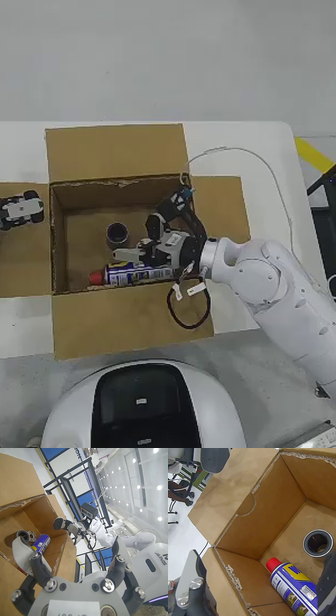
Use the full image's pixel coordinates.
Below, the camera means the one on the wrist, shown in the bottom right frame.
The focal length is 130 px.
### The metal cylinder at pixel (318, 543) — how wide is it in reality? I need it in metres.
Something like 0.052 m.

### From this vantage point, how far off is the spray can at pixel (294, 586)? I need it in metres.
The spray can at pixel (294, 586) sits about 0.231 m away.

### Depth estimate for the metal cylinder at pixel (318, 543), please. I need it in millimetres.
That's 257 mm.

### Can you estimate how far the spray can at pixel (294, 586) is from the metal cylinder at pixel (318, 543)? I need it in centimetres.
Looks like 10.1 cm.

